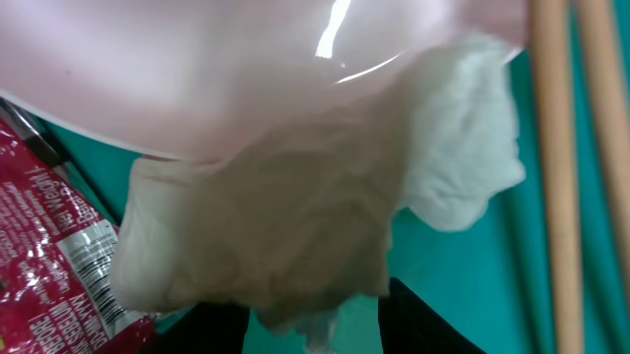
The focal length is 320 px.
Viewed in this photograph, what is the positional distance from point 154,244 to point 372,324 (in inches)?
2.96

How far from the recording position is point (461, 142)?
0.088 m

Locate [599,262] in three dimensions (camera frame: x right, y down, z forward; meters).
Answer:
(0.096, 0.028, 0.107)

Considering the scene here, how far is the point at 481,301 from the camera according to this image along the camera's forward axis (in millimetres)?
109

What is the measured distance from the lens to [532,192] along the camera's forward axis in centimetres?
10.2

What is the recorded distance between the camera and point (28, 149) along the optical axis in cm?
8.6

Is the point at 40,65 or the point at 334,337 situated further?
the point at 334,337

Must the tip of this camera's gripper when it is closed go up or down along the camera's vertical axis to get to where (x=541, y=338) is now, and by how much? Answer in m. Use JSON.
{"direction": "down", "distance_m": 0.023}

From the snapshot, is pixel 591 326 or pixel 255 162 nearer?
pixel 255 162

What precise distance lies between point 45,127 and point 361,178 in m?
0.091

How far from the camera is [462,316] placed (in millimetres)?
110

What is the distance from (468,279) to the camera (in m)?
0.107

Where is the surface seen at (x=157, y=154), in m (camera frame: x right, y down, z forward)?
(-0.040, -0.006, 0.080)

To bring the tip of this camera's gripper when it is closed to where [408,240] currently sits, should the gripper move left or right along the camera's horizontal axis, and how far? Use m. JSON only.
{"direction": "right", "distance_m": 0.031}

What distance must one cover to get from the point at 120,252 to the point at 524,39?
0.126 meters

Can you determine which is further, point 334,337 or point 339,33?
point 334,337

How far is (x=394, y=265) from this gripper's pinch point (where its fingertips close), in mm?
29

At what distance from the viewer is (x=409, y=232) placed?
0.103 meters

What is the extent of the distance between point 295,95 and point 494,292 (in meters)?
0.093

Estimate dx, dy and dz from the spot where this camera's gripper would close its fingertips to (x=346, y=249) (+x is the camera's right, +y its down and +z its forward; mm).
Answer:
(9, -15, -9)

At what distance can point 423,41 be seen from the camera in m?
0.089

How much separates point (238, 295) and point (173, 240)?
0.023 m

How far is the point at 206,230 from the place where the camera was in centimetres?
8.3

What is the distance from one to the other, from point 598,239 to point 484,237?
0.125ft

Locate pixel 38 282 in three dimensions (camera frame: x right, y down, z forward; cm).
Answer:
(-7.4, 2.8, 8.4)
